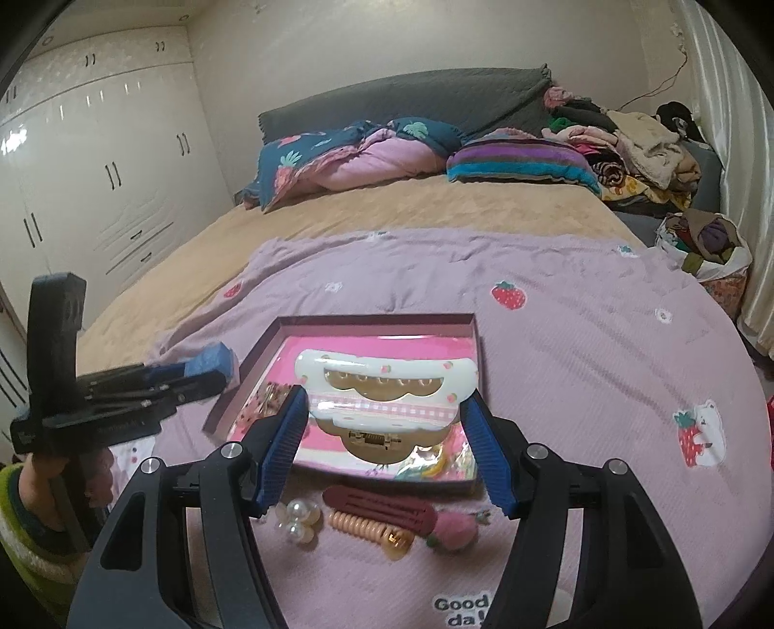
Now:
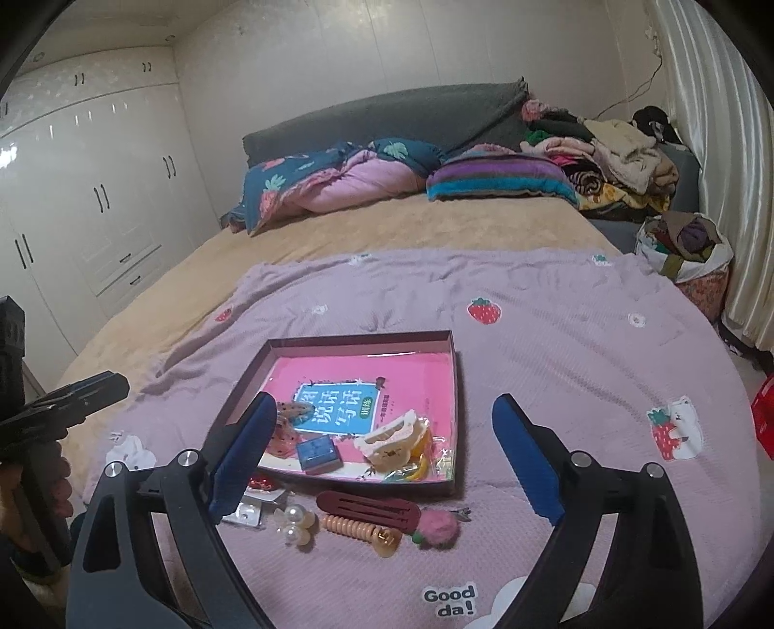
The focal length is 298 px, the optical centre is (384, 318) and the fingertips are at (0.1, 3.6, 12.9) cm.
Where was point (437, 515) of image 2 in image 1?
[455, 518]
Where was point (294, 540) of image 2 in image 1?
[297, 537]
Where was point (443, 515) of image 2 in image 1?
[462, 518]
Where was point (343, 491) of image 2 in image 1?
[352, 486]
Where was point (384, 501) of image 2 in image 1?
[397, 499]
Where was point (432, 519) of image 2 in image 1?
[449, 522]
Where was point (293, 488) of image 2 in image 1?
[298, 480]
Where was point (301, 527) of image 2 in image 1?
[304, 524]
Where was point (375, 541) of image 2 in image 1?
[384, 542]
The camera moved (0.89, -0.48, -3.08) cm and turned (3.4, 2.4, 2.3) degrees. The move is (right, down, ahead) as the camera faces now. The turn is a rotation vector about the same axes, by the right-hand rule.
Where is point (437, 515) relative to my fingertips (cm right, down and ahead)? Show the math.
Same point in image 1: (455, 518)
Lens distortion: significant, but it mostly cancels in the depth
Without the rotation = (455, 518) rotated by (-3.4, -2.4, -2.3) degrees = (453, 540)
Parallax in y = 540 − 515 = 25 px
Pixels from centre = 540 − 318 = 222 px
Depth = (focal length × move down − pixels from centre × move ahead) / parallax = (298 × (-0.48) − 222 × (-3.08)) / 25 = (-143.04 − (-683.76)) / 25 = 540.72 / 25 = 21.6 cm
Right of the camera ≈ 4.6 cm
Down from the camera ≈ 17.3 cm
Offset = (right, down, depth) − fingertips = (4.6, 17.3, 21.6) − (0.1, 3.6, 12.9) = (4.5, 13.7, 8.7) cm
If I closed now, would that point be between the fingertips? no
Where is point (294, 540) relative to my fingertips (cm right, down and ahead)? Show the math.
Same point in image 1: (297, 537)
Lens distortion: too large to triangulate
Depth by eye ≈ 21.7 cm
Right of the camera ≈ -8.7 cm
Down from the camera ≈ 21.4 cm
Offset = (right, down, depth) − fingertips = (-8.7, 21.4, 21.7) − (0.1, 3.6, 12.9) = (-8.8, 17.8, 8.8) cm
If I closed now, would that point be between the fingertips? no
